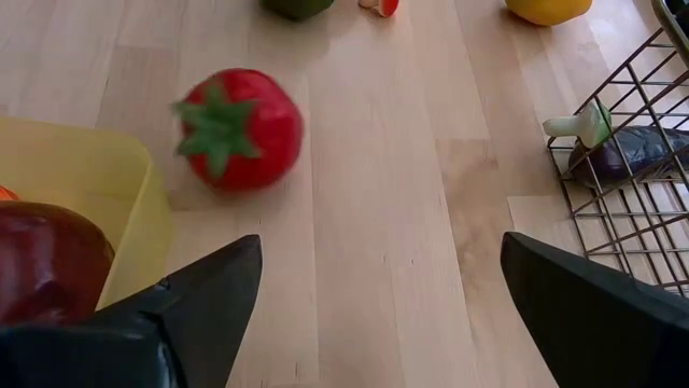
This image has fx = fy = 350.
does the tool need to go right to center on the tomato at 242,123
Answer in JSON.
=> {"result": false}
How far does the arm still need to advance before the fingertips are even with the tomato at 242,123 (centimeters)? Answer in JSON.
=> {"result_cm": 8.8}
